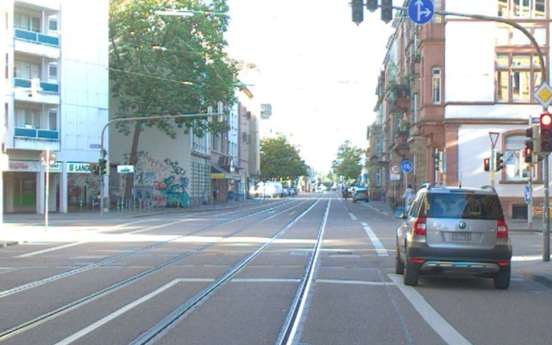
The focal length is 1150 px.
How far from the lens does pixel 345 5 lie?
25.1 meters

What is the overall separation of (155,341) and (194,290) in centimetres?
590

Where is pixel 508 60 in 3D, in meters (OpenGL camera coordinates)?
(11.81, 5.45, -57.70)

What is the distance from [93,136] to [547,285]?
6096 cm

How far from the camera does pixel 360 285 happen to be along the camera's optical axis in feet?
61.8

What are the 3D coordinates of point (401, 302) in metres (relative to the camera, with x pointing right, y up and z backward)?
(1.76, -1.74, -16.04)

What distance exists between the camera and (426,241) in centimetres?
1864

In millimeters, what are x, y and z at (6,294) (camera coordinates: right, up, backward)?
(-3723, -1624, -16296)

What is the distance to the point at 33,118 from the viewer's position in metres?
73.4

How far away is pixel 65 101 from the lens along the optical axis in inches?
2973

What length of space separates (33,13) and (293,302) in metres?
60.2

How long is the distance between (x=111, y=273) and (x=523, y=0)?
4146 cm

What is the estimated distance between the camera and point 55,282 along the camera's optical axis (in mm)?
18351

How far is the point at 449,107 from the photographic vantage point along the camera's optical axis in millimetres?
57764

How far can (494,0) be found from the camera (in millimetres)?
57740

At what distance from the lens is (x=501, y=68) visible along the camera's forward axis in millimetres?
63093
